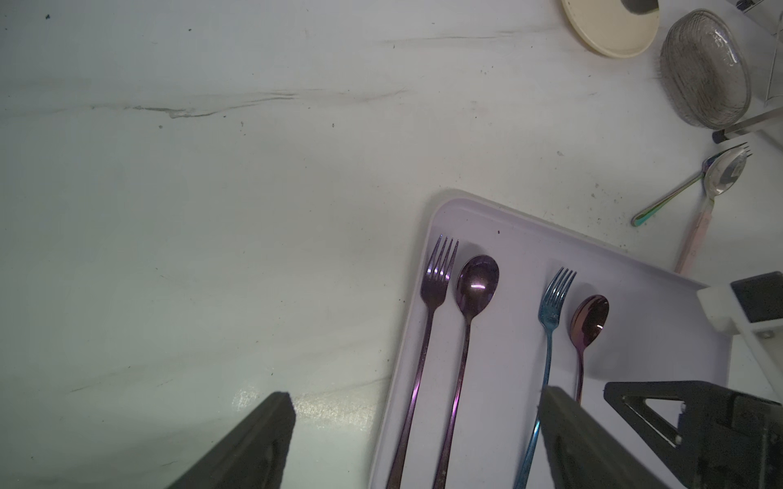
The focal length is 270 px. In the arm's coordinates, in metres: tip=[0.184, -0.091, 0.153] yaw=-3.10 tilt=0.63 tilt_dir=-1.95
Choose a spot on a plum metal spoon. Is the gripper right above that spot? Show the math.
Plum metal spoon: at (588, 320)
Where the gripper would land: (349, 325)
Error right in the picture: about 0.227 m
Error up in the picture: about -0.002 m
Picture right, in the arm's axes = (cos(yaw), sin(yaw)) = (cos(-3.10), sin(-3.10)) = (-0.999, -0.042)
Picture up, in the arm's axes = (-sin(yaw), cos(yaw)) = (0.042, -0.999)
Move = error right * picture right + error up * picture up = 0.227 * (-0.999, -0.042) + (-0.002) * (0.042, -0.999) = (-0.227, -0.008) m
New position = tip + move = (0.184, -0.091) + (-0.227, -0.008) = (-0.043, -0.099) m
Distance to move = sqrt((-0.227)^2 + (-0.008)^2) = 0.227 m
Lined up (within 0.02 m)? 0.227 >= 0.02, so no
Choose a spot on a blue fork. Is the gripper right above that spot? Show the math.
Blue fork: at (550, 308)
Where the gripper would land: (349, 325)
Error right in the picture: about 0.193 m
Error up in the picture: about 0.008 m
Picture right, in the arm's axes = (cos(yaw), sin(yaw)) = (cos(-3.10), sin(-3.10)) = (-0.999, -0.042)
Picture up, in the arm's axes = (-sin(yaw), cos(yaw)) = (0.042, -0.999)
Move = error right * picture right + error up * picture up = 0.193 * (-0.999, -0.042) + 0.008 * (0.042, -0.999) = (-0.192, -0.016) m
New position = tip + move = (0.184, -0.091) + (-0.192, -0.016) = (-0.008, -0.107) m
Distance to move = sqrt((-0.192)^2 + (-0.016)^2) = 0.193 m
Lined up (within 0.02 m)? 0.193 >= 0.02, so no
